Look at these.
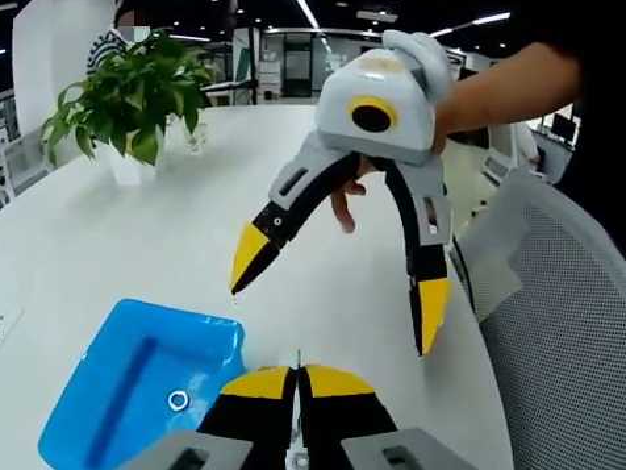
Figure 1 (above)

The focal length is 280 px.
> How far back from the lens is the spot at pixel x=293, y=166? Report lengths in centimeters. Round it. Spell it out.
Twenty centimetres.
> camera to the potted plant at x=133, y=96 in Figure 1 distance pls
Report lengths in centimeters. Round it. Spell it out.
Thirty-six centimetres.
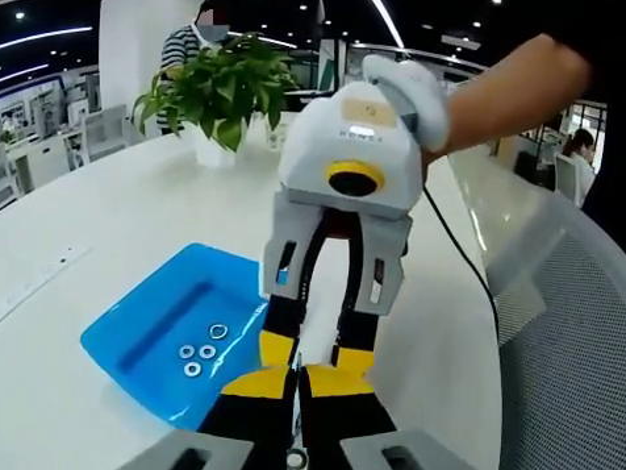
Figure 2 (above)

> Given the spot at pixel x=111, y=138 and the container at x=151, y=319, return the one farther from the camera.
The spot at pixel x=111, y=138.
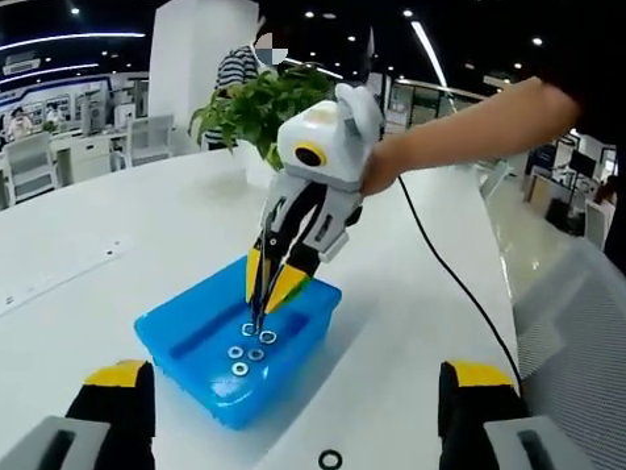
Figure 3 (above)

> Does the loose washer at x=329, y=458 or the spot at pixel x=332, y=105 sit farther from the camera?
The spot at pixel x=332, y=105.
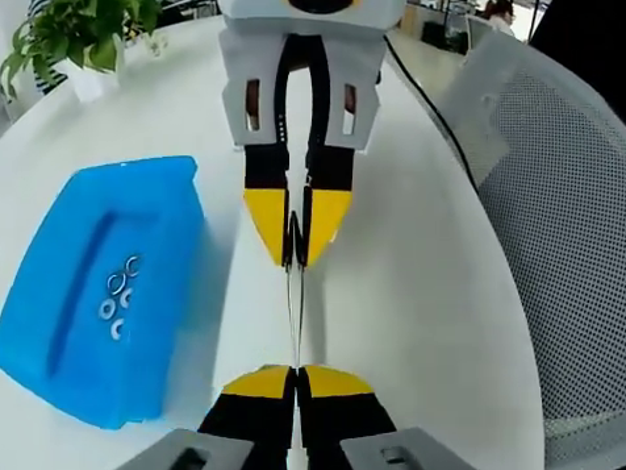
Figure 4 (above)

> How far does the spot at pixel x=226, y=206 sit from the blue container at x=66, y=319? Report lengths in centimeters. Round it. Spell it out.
Sixteen centimetres.
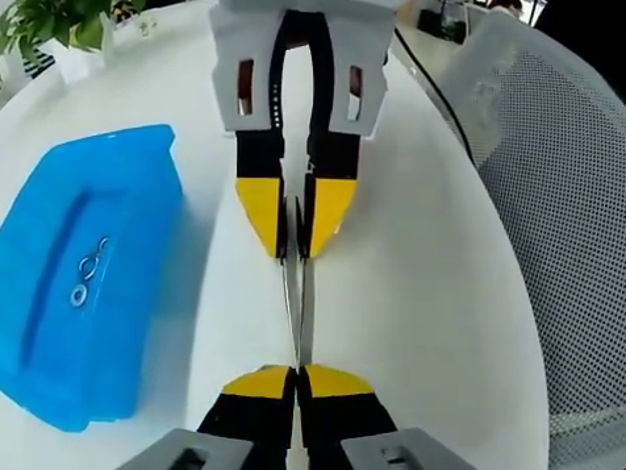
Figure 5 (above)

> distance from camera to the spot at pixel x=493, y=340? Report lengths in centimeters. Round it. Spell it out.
Thirteen centimetres.
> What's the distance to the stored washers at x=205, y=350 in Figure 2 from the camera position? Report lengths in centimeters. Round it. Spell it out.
Twenty-three centimetres.
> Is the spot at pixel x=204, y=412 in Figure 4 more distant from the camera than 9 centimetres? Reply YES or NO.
YES.
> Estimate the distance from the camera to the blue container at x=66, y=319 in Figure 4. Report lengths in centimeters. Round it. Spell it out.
Fourteen centimetres.
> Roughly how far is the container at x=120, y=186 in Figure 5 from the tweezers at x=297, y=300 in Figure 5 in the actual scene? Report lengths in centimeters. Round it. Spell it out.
Sixteen centimetres.
